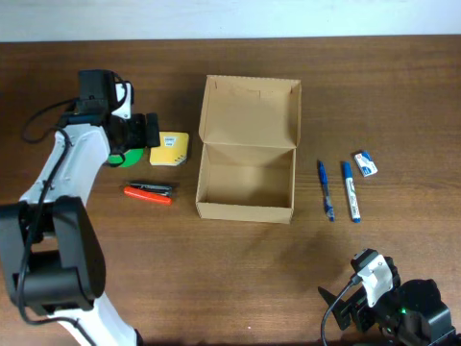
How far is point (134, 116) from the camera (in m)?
0.832
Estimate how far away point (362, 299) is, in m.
0.710
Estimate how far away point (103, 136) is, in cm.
63.0
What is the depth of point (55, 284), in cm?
48.4
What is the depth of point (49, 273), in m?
0.486
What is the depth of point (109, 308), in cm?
60.6
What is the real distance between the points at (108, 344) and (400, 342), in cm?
45.3
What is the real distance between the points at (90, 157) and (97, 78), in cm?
17.7
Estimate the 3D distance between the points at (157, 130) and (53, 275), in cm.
41.9
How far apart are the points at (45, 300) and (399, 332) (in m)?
0.500
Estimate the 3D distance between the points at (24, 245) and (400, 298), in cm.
48.8
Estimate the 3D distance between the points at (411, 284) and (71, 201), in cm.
47.1
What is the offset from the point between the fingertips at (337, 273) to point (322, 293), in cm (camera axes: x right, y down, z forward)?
-3.4, 2.7, -3.7
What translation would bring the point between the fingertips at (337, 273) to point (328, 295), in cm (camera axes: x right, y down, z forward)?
-2.5, 2.5, -5.5
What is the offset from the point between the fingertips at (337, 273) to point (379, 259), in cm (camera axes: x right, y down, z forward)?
6.7, -3.4, -3.7
